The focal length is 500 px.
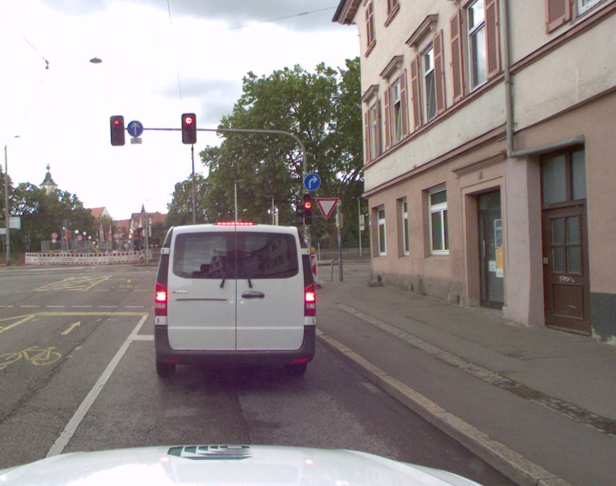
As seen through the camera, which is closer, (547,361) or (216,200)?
(547,361)

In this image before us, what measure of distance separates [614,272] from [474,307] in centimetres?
414

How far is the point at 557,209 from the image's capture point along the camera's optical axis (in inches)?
386

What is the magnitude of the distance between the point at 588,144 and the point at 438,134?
5345 millimetres

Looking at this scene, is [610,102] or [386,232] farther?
[386,232]

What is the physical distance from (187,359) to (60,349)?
3182 millimetres

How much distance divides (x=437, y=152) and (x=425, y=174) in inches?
34.7

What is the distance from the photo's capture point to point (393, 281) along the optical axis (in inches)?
694

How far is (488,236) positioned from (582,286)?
327cm

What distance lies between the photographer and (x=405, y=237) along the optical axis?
17.1m

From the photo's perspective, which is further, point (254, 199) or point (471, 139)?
point (254, 199)

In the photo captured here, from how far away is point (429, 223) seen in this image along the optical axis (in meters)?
15.0

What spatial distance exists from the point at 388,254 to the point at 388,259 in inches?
6.9

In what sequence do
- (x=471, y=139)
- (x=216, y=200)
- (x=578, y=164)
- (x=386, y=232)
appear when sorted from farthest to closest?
1. (x=216, y=200)
2. (x=386, y=232)
3. (x=471, y=139)
4. (x=578, y=164)

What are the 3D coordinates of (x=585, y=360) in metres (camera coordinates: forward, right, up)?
(7.31, 3.39, -1.49)

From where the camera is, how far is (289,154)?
4582cm

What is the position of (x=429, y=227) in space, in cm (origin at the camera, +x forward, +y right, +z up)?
(1500, 314, 41)

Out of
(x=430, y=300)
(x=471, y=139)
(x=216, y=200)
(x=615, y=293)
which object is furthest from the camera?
(x=216, y=200)

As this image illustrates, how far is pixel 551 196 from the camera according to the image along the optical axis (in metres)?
9.96

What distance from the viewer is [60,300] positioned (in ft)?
44.3

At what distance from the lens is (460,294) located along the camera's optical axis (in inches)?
502

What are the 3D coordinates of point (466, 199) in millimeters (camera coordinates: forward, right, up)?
(12379, 3363, 934)

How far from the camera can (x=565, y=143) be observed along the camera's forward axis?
8.98 m
